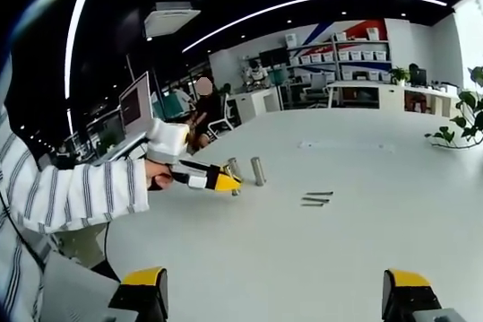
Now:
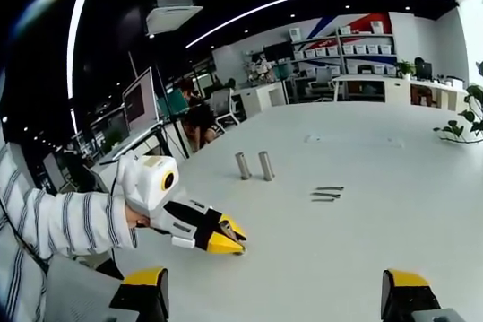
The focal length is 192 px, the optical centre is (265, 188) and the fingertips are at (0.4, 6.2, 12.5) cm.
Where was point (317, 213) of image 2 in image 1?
[308, 218]
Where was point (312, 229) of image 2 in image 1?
[302, 232]
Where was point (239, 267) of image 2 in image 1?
[234, 270]
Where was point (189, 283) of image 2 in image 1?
[185, 287]
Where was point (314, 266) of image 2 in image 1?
[304, 269]
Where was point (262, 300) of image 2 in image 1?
[255, 302]
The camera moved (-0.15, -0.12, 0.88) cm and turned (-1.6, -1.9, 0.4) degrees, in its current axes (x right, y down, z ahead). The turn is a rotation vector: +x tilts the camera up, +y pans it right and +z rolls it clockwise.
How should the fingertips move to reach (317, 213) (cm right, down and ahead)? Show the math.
Match in image 1: (308, 218)
Lens distortion: small
Without the rotation = (308, 218) rotated by (1.6, 1.9, -0.4) degrees = (315, 212)
Parallax in x = 315 - 317 = -2 px, too small to triangulate
Depth by eye ≈ 30.5 cm
Right of the camera ≈ 8.4 cm
Down from the camera ≈ 4.1 cm
Offset = (right, down, depth) - fingertips = (8.4, 4.1, 30.5) - (0.4, 6.2, 12.5) = (8.0, -2.1, 18.0) cm
If I closed now, would that point be between the fingertips? no
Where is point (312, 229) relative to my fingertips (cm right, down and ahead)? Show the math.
Match in image 1: (302, 232)
Lens distortion: small
Without the rotation = (302, 232) rotated by (1.6, 1.9, -0.4) degrees = (309, 226)
Parallax in x = 309 - 312 = -3 px, too small to triangulate
Depth by eye ≈ 28.1 cm
Right of the camera ≈ 7.1 cm
Down from the camera ≈ 6.1 cm
Offset = (right, down, depth) - fingertips = (7.1, 6.1, 28.1) - (0.4, 6.2, 12.5) = (6.7, -0.1, 15.6) cm
If I closed now, would that point be between the fingertips? no
